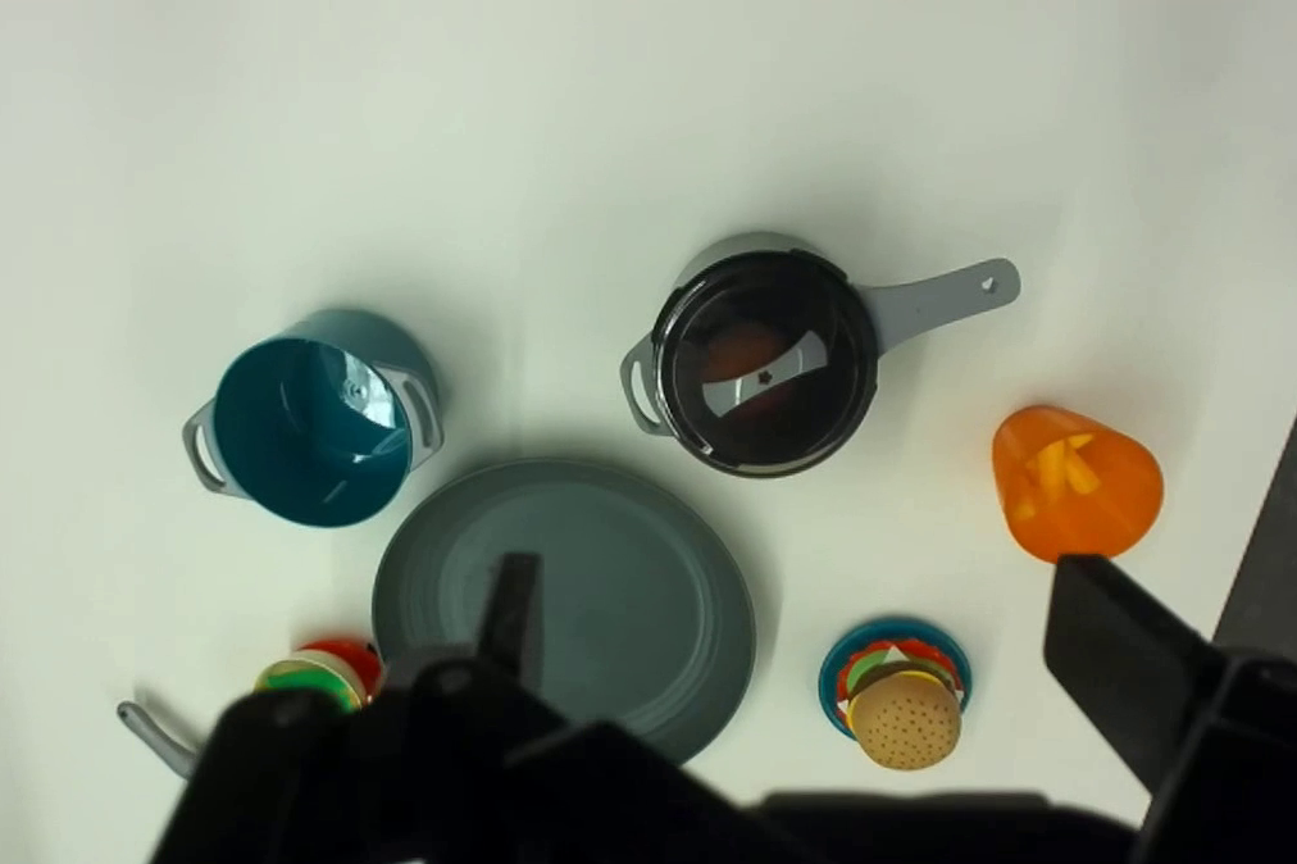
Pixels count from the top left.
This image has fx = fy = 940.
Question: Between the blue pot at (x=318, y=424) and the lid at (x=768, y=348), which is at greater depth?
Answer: blue pot

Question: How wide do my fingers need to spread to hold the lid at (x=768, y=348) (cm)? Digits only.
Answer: 10.9

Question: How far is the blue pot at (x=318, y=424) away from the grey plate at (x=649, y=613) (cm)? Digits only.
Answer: 25.1

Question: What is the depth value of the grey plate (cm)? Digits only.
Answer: 63.4

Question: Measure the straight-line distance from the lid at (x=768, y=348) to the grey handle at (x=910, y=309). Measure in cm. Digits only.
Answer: 8.9

